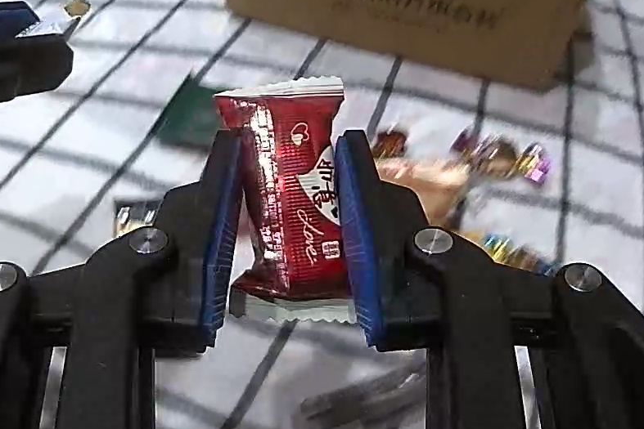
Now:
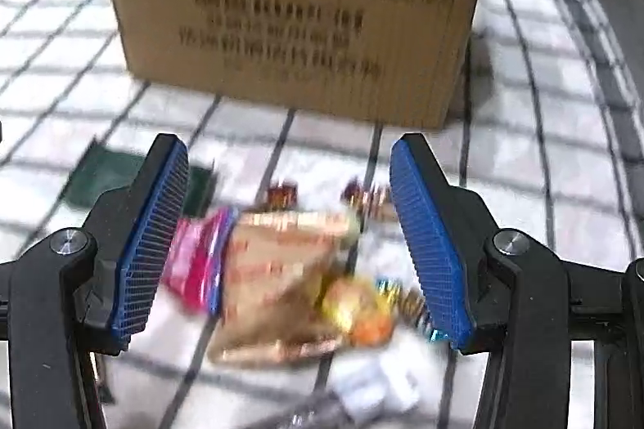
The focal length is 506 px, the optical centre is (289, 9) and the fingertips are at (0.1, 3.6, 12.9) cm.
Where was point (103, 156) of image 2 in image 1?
[197, 93]
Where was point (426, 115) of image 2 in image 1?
[537, 72]
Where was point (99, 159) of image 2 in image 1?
[193, 96]
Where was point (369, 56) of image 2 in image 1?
[487, 5]
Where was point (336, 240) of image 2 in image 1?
[453, 190]
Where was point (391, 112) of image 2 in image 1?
[502, 65]
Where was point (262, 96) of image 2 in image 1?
[369, 41]
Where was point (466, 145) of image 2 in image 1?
[570, 107]
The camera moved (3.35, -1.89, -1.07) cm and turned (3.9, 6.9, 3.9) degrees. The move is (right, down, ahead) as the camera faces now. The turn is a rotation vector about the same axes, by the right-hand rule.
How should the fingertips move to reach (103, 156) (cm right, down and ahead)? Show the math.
Same point in image 1: (197, 93)
Lens distortion: too large to triangulate
Depth by eye ≈ 29.9 cm
Right of the camera ≈ -11.9 cm
Down from the camera ≈ 9.4 cm
Offset = (right, down, depth) - fingertips = (-11.9, 9.4, 29.9) - (0.1, 3.6, 12.9) = (-12.0, 5.8, 17.0) cm
Between the fingers? no
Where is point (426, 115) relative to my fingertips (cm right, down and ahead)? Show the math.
Same point in image 1: (537, 72)
Lens distortion: too large to triangulate
Depth by eye ≈ 31.9 cm
Right of the camera ≈ 9.0 cm
Down from the camera ≈ 7.0 cm
Offset = (right, down, depth) - fingertips = (9.0, 7.0, 31.9) - (0.1, 3.6, 12.9) = (8.9, 3.4, 19.0) cm
Between the fingers? no
